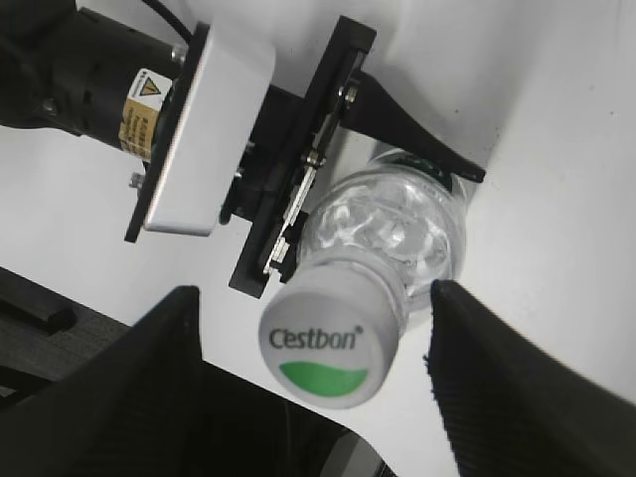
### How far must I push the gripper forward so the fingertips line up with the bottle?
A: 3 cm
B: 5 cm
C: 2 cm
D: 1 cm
A

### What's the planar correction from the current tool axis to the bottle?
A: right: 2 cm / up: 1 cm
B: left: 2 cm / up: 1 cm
A

